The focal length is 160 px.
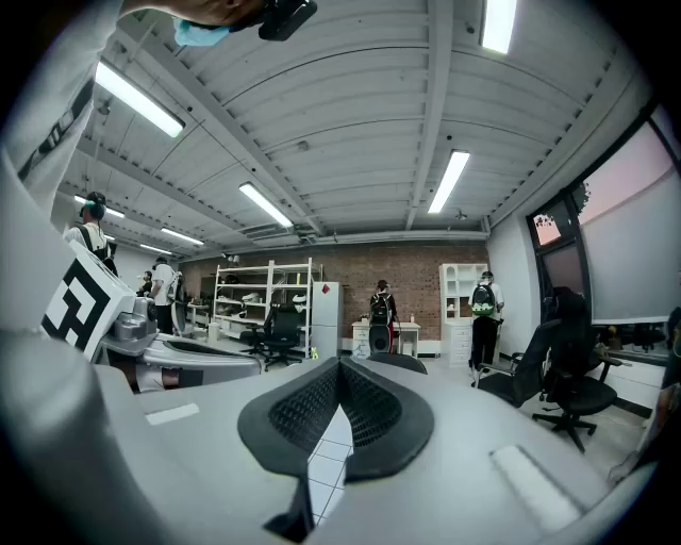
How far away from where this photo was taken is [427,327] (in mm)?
2978

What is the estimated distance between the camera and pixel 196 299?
4.356 m

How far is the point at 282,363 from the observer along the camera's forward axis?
2524 mm

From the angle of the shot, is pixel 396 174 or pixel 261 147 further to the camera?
pixel 396 174

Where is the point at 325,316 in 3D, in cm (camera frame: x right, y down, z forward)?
(-29.5, 74.6, 295.0)

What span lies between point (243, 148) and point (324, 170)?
3.522ft

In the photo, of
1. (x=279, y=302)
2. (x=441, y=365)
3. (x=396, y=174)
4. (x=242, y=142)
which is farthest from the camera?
(x=279, y=302)

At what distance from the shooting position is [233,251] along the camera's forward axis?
4.394 meters

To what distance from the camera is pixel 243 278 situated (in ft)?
13.672

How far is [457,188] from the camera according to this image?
2.068m

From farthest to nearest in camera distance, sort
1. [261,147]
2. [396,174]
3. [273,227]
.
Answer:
[273,227] → [396,174] → [261,147]

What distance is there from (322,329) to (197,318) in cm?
461.8

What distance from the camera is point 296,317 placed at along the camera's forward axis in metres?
2.920

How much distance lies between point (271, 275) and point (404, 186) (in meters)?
3.022

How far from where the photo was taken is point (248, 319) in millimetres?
3387

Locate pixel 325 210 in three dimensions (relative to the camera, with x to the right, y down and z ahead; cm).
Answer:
(-30.4, -128.2, 295.4)

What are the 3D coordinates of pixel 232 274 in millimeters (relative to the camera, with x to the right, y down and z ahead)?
(-3023, -77, 4004)

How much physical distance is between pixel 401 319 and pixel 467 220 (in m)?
2.641

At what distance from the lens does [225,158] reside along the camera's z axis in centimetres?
157.1

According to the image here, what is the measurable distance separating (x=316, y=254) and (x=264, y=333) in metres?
2.106

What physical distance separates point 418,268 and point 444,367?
1982mm

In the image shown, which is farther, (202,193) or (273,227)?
(273,227)
